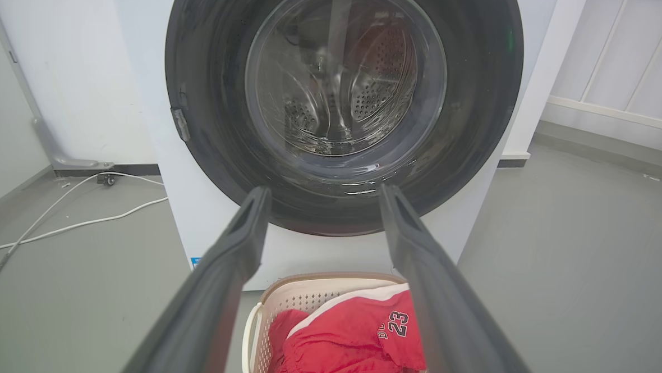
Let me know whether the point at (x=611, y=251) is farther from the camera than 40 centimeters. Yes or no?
Yes
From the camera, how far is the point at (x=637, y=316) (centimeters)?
62.9 centimeters
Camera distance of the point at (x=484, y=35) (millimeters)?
344 millimeters
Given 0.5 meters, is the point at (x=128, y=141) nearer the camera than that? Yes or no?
No
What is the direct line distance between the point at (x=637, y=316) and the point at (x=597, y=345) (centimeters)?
17.7 centimeters
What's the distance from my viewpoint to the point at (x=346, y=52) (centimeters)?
40.9 centimeters
